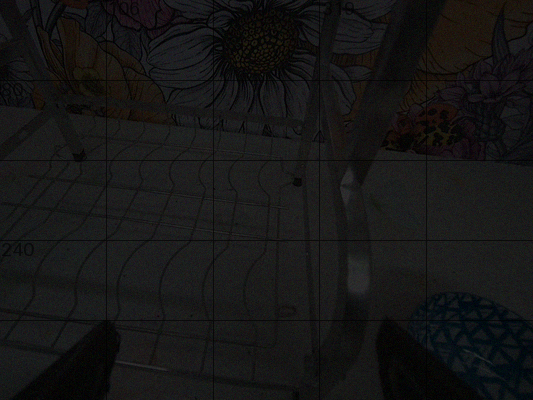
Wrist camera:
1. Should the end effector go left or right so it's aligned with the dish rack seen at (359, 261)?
I'm going with right.
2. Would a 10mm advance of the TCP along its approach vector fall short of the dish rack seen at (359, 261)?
Yes
